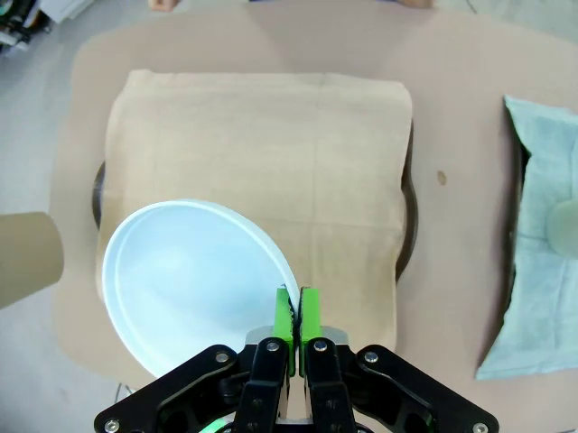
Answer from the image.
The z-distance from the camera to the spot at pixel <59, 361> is 153.4 centimetres.
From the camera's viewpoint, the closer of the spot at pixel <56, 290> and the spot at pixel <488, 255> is the spot at pixel <488, 255>.
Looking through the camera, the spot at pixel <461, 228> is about 34.7 centimetres away.
